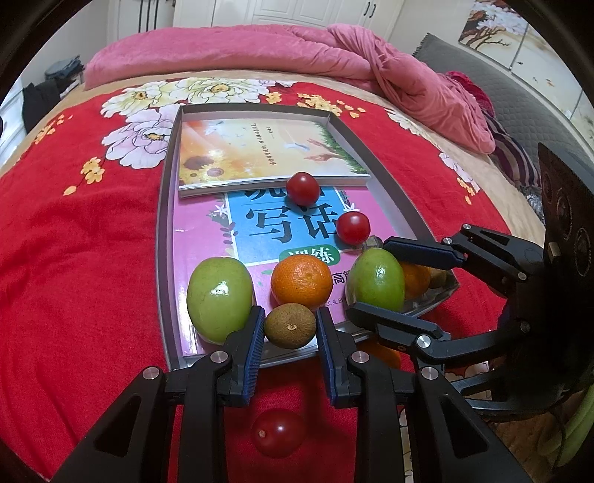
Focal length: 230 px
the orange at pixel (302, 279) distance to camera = 133 mm
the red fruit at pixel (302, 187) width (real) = 30 mm
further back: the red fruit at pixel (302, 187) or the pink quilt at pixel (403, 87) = the pink quilt
